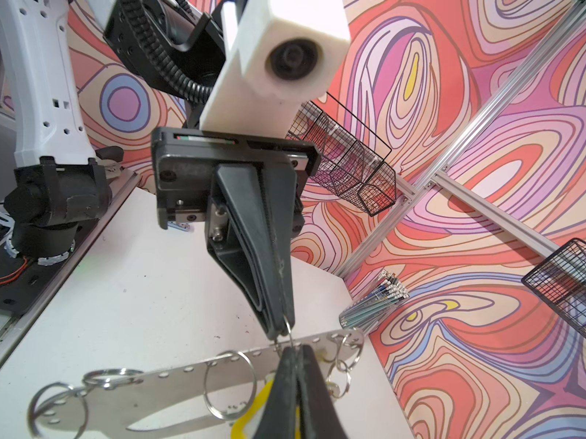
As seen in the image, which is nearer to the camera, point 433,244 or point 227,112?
point 227,112

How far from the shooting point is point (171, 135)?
0.130 metres

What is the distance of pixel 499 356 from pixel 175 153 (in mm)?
700

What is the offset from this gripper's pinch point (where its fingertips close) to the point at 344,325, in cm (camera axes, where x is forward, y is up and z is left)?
(58.4, -22.3, -14.2)

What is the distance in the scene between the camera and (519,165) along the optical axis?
2.058ft

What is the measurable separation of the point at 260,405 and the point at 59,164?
344 millimetres

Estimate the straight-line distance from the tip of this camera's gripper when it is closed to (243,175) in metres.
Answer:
0.083

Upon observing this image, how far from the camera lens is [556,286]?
47.8cm

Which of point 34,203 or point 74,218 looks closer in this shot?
point 34,203

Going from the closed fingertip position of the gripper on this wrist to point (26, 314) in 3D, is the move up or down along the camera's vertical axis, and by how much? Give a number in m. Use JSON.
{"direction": "down", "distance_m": 0.058}

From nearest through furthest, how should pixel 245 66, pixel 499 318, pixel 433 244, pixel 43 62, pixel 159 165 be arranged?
pixel 245 66 → pixel 159 165 → pixel 43 62 → pixel 499 318 → pixel 433 244

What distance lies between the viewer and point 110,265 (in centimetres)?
41.0

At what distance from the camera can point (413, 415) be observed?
590 mm

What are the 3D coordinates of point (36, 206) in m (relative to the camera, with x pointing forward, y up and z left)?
(0.284, 0.015, 0.297)

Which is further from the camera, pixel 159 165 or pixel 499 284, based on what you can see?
pixel 499 284

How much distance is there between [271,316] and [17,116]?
390mm

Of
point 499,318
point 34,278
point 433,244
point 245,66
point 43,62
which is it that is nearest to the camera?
point 245,66

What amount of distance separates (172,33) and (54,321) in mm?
352

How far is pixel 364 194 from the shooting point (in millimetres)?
752

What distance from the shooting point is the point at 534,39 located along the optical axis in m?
0.660

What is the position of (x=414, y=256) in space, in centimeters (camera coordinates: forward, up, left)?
(75.9, -10.6, -37.6)

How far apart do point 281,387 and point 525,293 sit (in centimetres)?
68.3

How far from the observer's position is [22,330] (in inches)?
11.24

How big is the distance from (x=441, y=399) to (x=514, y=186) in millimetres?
515

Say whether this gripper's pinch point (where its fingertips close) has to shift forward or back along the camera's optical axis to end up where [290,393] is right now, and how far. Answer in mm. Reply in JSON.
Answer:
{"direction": "back", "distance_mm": 26}

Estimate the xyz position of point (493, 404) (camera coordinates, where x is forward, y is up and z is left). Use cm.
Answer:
(49.3, -34.8, -40.3)

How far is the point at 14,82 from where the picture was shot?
280mm
